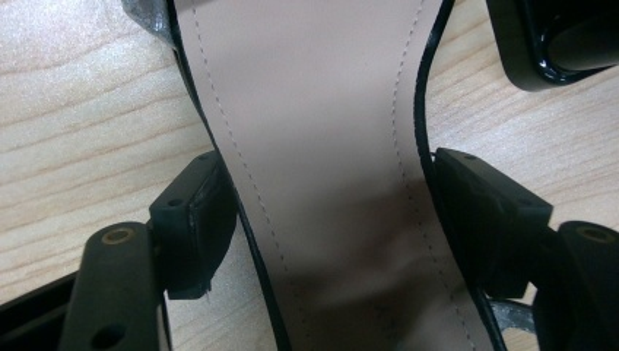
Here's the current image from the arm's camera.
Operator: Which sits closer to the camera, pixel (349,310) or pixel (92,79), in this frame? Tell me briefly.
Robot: Going with pixel (349,310).
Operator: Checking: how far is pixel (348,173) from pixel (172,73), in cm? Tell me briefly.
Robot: Roughly 6.3 cm.
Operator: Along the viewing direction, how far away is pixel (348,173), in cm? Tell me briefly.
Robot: Around 7.8 cm.
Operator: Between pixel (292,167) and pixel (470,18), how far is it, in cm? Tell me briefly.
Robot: Approximately 8.2 cm.
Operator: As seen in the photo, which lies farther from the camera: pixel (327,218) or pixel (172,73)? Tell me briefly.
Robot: Pixel (172,73).
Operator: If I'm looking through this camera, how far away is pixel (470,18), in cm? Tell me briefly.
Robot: 10.5 cm, roughly.
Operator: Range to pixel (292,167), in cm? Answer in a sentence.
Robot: I'd estimate 7.7 cm.
